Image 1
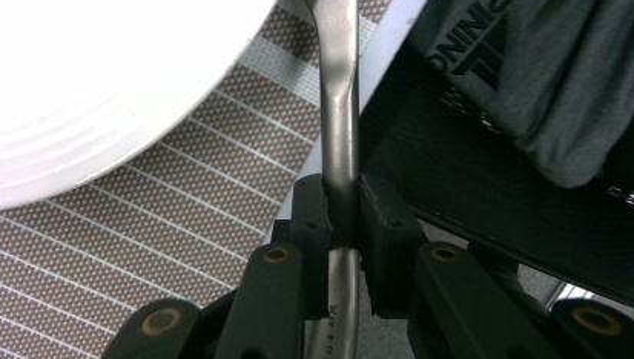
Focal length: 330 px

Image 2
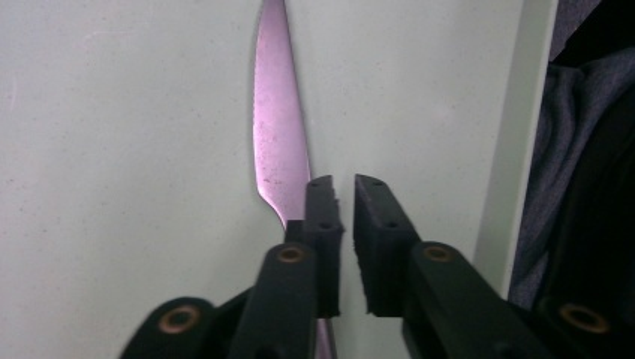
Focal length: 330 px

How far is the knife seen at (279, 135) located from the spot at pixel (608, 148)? 17.7 centimeters.
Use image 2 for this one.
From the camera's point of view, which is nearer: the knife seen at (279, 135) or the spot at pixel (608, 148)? The knife seen at (279, 135).
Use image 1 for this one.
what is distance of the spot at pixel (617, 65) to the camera 19.0 centimeters.
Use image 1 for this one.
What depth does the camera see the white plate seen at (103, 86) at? 8.5 centimeters.
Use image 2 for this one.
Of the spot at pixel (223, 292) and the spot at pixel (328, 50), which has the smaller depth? The spot at pixel (223, 292).
